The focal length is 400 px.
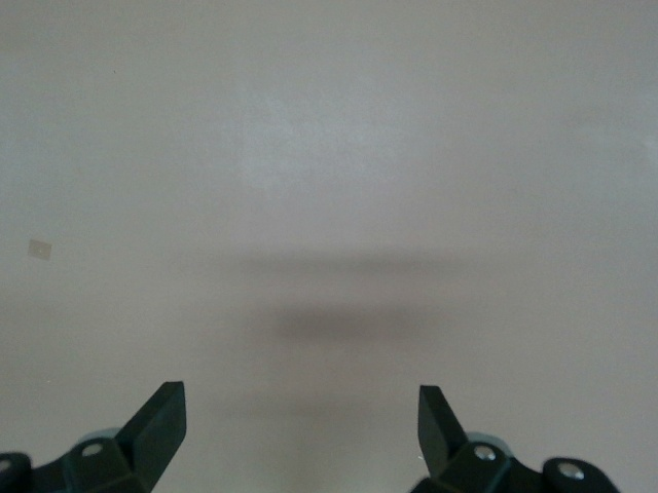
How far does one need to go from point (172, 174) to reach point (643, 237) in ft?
2.156

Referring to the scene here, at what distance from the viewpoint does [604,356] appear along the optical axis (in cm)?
57.7

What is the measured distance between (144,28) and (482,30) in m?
0.437

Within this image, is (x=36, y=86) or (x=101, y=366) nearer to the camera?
(x=36, y=86)

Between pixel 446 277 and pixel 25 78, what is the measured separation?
2.034 feet

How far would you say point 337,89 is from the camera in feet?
1.708

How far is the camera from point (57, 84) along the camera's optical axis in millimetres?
515

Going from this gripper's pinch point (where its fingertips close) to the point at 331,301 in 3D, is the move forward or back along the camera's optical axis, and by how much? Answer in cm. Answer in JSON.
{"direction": "forward", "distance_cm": 39.5}

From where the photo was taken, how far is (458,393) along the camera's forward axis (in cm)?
58.2

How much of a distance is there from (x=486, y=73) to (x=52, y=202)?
23.91 inches

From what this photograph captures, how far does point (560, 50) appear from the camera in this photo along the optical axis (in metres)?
0.517

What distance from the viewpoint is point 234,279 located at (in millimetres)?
552

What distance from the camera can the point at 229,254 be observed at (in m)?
0.548

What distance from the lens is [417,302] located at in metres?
0.562

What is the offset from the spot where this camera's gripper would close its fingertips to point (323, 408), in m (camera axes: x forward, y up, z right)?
(0.418, -0.175, -0.001)

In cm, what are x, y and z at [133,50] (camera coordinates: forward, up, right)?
(51.0, 25.6, -25.7)

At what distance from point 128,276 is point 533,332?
580mm

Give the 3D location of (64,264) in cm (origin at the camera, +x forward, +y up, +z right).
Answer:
(54.8, -2.3, -37.2)

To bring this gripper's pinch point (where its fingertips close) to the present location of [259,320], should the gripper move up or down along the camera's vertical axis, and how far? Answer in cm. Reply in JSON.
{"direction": "down", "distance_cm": 4.3}

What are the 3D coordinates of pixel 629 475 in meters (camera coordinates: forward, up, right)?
(0.603, -0.346, 0.454)

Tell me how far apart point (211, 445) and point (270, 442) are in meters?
0.089

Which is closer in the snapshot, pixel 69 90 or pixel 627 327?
pixel 69 90

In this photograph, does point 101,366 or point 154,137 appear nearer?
point 154,137

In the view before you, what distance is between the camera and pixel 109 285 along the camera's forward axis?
552 millimetres

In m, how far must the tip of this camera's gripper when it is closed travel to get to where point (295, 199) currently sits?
0.398
